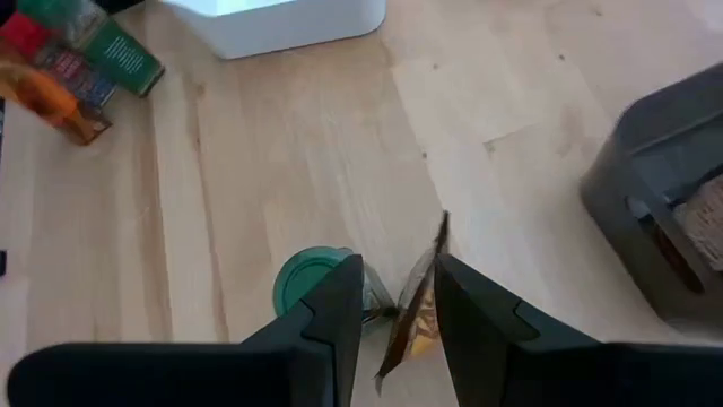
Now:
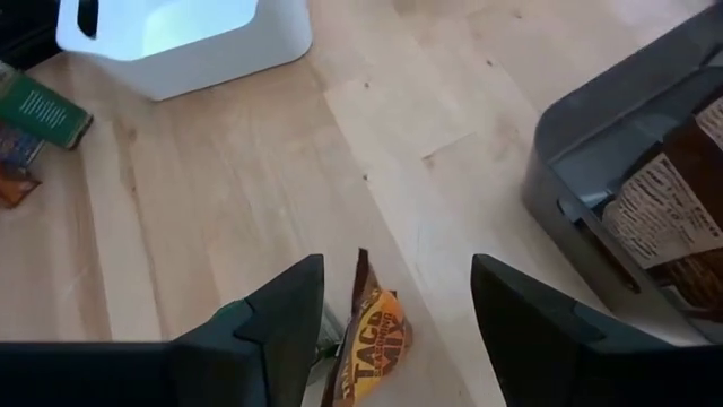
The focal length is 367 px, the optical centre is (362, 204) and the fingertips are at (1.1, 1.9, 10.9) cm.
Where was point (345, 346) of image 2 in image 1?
[412, 308]
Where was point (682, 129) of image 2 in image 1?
out of view
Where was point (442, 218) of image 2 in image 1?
[496, 204]
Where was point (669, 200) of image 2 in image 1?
out of view
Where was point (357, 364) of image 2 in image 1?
[418, 322]
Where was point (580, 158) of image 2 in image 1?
[657, 157]
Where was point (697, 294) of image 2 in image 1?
out of view
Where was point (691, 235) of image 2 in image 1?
out of view
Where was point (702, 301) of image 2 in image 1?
out of view
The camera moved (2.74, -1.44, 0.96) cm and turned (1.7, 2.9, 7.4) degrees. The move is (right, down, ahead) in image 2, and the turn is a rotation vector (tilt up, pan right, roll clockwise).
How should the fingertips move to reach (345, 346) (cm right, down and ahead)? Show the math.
Match in image 1: (412, 308)
Lens distortion: small
With the camera's turn undone = (412, 308) rotated by (-1.7, -2.9, -7.4) degrees = (407, 313)
Shift in x = 407 − 345 = 62 px
Pixels from centre = 407 − 362 = 45 px
Depth = (focal length × move right − pixels from centre × move ahead) / shift = (367 × 2.74 − 45 × 0.96) / 62 = (1005.58 − 43.2) / 62 = 962.38 / 62 = 15.5 cm
Right of the camera = (x − centre x) × depth / focal length = (345 − 362) × 15.5 / 367 = -0.7 cm
Down from the camera = (y − centre y) × depth / focal length = (346 − 204) × 15.5 / 367 = 6.0 cm
From the fingertips = (right, down, depth) − fingertips = (-0.7, 6.0, 15.5) − (1.1, 1.9, 10.9) = (-1.8, 4.1, 4.6) cm
Would the fingertips close on that exact spot? no
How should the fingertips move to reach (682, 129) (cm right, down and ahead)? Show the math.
Match in image 1: out of view, so can't triangulate
Depth by eye ≈ 13.6 cm
Right of the camera = (x − centre x) × depth / focal length = (682 − 362) × 13.6 / 367 = 11.9 cm
Down from the camera = (y − centre y) × depth / focal length = (129 − 204) × 13.6 / 367 = -2.8 cm
From the fingertips = (right, down, depth) − fingertips = (11.9, -2.8, 13.6) − (1.1, 1.9, 10.9) = (10.8, -4.7, 2.7) cm
Would the fingertips close on that exact spot? no
